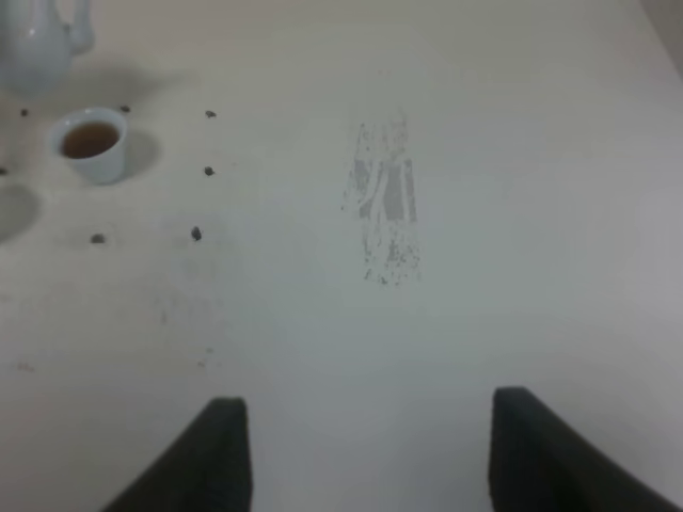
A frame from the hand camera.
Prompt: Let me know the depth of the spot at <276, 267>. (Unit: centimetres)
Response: 45.1

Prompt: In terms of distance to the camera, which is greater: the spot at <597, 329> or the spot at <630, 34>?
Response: spot at <630, 34>

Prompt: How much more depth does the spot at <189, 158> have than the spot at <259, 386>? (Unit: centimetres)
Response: 12.6

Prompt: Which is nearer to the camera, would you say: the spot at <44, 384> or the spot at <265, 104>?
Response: spot at <44, 384>

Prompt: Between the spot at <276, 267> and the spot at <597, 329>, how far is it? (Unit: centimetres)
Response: 21.6

